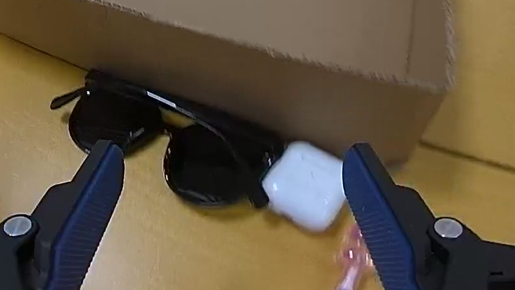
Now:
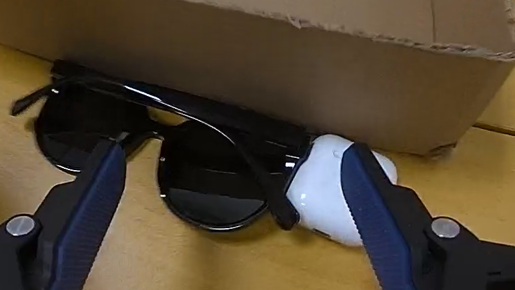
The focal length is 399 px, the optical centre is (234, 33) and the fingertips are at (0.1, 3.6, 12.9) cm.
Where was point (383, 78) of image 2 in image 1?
[340, 96]
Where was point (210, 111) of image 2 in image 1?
[210, 117]
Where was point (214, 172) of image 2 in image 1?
[208, 164]
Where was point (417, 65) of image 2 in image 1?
[371, 92]
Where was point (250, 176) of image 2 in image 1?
[236, 169]
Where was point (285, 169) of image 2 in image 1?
[263, 166]
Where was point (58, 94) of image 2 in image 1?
[89, 95]
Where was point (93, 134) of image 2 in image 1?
[115, 130]
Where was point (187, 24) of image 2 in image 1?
[201, 49]
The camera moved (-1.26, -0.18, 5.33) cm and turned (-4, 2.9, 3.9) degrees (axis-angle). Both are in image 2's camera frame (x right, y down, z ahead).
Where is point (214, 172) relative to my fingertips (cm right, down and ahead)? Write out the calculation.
In image 1: (208, 164)
Lens distortion: small
With the camera's turn undone = (208, 164) rotated by (4, -2.9, -3.9) degrees = (196, 136)
Parallax in y = 136 - 172 = -36 px
Pixels from centre = 136 - 33 = 103 px
Depth = (focal length * move down - pixels from centre * move ahead) / parallax = (399 * (-0.18) - 103 * 5.33) / (-36) = (-71.82 - 548.99) / (-36) = -620.81 / (-36) = 17.2 cm
Right of the camera ~ -0.9 cm
Down from the camera ~ 6.3 cm
From the fingertips = (right, down, depth) - fingertips = (-0.9, 6.3, 17.2) - (0.1, 3.6, 12.9) = (-1.0, 2.7, 4.3) cm
Between the fingers? no
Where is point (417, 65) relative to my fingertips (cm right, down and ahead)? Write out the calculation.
In image 1: (371, 92)
Lens distortion: too large to triangulate
Depth by eye ~ 12.4 cm
Right of the camera ~ 6.2 cm
Down from the camera ~ 1.1 cm
From the fingertips = (right, down, depth) - fingertips = (6.2, 1.1, 12.4) - (0.1, 3.6, 12.9) = (6.1, -2.5, -0.5) cm
Between the fingers? no
